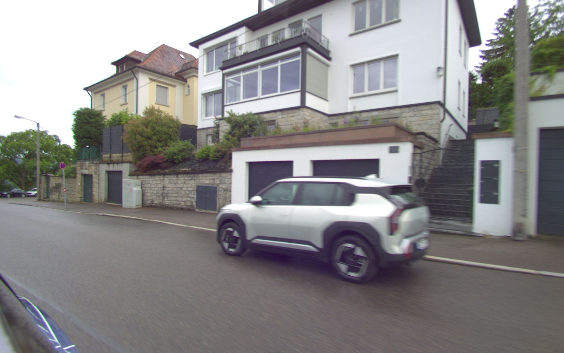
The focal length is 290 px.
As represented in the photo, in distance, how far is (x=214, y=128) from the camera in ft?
67.9

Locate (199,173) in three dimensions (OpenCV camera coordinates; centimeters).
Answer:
(-374, -9, 1395)

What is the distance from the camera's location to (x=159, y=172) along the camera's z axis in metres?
16.4

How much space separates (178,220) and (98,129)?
1800 cm

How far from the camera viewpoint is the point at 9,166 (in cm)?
5651

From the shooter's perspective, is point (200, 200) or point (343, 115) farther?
point (343, 115)

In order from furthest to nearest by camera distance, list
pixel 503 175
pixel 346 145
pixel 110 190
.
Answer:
pixel 110 190 > pixel 346 145 > pixel 503 175

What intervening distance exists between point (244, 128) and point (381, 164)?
706 centimetres

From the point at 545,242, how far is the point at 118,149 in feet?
70.4

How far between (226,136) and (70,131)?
57.7 ft

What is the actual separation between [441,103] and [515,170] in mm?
7059

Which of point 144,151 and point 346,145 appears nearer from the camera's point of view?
point 346,145

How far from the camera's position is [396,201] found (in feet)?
13.3

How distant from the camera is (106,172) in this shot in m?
20.5

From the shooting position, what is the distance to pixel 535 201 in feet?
21.4

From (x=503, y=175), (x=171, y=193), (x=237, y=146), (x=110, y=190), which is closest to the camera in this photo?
(x=503, y=175)

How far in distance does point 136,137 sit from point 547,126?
1774 cm

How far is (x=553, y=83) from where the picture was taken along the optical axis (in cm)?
844

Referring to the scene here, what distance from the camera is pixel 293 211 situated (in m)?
4.99

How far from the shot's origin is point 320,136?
1023cm

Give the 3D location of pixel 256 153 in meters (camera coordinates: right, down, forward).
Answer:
(-0.86, -0.83, 11.72)

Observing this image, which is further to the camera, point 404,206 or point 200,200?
point 200,200

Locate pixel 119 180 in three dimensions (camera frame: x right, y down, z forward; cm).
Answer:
(-1048, 31, 1948)
